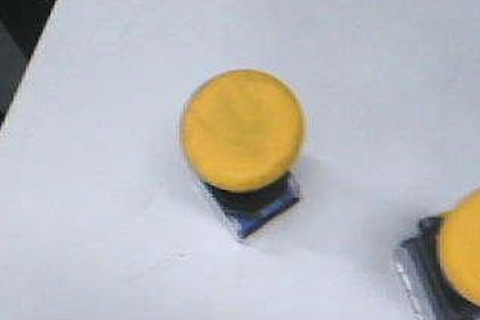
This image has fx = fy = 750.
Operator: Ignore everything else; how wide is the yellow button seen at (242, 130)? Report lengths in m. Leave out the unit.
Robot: 0.037
